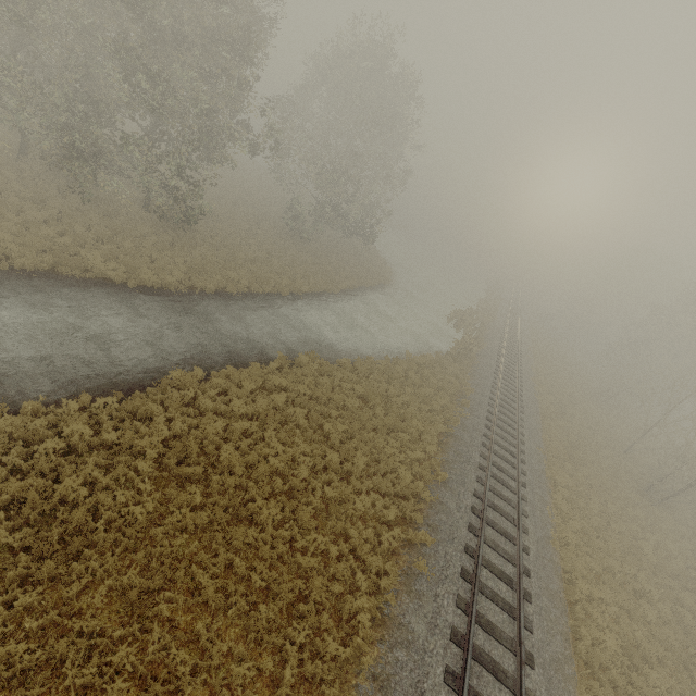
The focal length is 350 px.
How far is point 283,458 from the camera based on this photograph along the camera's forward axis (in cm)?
1175

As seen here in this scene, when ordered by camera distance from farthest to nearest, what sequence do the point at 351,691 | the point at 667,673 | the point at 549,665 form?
the point at 667,673, the point at 549,665, the point at 351,691

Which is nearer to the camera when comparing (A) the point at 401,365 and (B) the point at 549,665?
(B) the point at 549,665

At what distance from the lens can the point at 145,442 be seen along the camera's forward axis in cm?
1007

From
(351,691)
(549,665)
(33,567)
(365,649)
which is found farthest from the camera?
(549,665)

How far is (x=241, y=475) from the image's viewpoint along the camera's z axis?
1118 cm

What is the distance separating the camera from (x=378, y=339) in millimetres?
24688

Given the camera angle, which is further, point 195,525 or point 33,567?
point 195,525

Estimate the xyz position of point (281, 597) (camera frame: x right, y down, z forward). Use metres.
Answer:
(-1.69, 6.30, 8.79)

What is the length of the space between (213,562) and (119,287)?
1318 centimetres

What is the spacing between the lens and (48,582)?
7.12 meters

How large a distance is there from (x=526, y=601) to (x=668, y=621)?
8.26 m

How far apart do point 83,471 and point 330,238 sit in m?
34.2

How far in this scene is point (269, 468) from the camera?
11.6 meters

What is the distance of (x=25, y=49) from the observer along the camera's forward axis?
22.5 m

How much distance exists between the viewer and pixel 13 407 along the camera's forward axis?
32.0 ft

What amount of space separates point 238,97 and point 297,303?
39.4 ft

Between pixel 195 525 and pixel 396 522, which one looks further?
pixel 396 522

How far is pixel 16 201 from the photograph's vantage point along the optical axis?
1703 cm

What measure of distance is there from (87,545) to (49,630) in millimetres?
1595

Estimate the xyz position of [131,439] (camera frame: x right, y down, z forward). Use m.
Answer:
(-6.36, 2.69, 10.20)

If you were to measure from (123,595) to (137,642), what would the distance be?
3.14 feet
